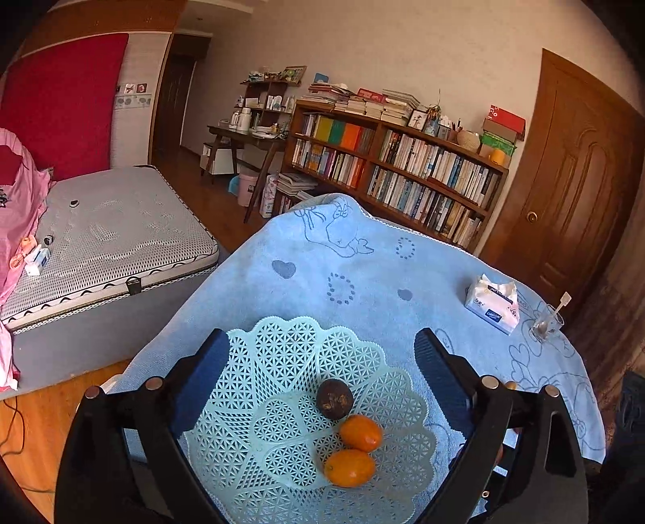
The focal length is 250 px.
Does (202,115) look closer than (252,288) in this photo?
No

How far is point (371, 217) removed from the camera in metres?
0.620

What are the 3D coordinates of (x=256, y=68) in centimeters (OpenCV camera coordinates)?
(-77.6, -240.8, 227.3)

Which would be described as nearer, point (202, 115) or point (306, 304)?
point (306, 304)

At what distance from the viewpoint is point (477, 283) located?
0.441m

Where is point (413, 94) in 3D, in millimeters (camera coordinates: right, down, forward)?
(601, -1100, 1250)

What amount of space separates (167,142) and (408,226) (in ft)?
16.735

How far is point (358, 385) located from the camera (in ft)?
0.789

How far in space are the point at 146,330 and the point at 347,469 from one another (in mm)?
1049

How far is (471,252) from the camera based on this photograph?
1.246m

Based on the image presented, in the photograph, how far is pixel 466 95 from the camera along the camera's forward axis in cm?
101.8

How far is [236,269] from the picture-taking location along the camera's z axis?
1.021ft

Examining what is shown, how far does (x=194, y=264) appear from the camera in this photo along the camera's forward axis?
93.4cm

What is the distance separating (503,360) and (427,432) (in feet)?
0.905

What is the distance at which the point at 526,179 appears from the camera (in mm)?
1015

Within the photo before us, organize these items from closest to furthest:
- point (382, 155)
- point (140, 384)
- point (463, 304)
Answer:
point (140, 384) < point (463, 304) < point (382, 155)

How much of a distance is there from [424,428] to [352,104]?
1.755m

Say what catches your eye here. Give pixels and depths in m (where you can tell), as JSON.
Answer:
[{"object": "dark brown fruit", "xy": [335, 399], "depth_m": 0.208}, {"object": "bed", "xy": [109, 242], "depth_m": 0.805}, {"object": "spoon", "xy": [565, 298]}, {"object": "pale green lattice fruit basket", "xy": [281, 350], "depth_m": 0.234}, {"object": "bookshelf", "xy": [394, 169], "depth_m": 1.396}, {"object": "tissue pack", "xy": [492, 304], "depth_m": 0.402}]
